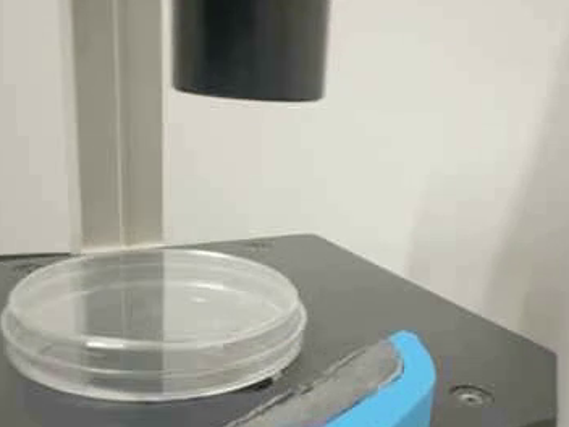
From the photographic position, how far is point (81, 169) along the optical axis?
312 millimetres

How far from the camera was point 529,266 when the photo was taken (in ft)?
1.118

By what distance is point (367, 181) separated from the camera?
475 millimetres

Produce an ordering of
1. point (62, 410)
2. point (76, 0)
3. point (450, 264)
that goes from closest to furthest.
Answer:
point (62, 410) < point (76, 0) < point (450, 264)

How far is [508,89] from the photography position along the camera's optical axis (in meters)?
0.352

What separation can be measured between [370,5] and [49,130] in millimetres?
457

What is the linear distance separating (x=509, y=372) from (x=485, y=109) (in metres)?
0.195

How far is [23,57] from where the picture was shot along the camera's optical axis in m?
0.753

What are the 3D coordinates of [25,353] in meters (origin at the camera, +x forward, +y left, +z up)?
(0.195, 0.071, -0.039)

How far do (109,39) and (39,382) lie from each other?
16.4 centimetres

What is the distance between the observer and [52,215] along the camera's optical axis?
80.8 cm

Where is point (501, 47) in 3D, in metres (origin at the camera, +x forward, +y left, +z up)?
(0.355, -0.108, 0.082)

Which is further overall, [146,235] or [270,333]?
[146,235]

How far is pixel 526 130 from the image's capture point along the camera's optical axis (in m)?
0.342

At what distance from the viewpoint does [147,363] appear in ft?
0.605

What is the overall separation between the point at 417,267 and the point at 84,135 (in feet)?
0.709

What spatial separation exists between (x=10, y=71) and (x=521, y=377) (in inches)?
26.85

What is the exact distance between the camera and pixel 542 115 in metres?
0.332

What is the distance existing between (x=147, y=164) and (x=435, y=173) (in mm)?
172

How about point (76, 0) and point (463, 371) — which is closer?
point (463, 371)

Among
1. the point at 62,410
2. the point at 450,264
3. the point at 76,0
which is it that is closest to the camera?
the point at 62,410

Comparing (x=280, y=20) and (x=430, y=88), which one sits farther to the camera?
(x=430, y=88)

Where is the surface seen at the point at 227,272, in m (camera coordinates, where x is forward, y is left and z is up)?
(0.243, 0.020, -0.020)
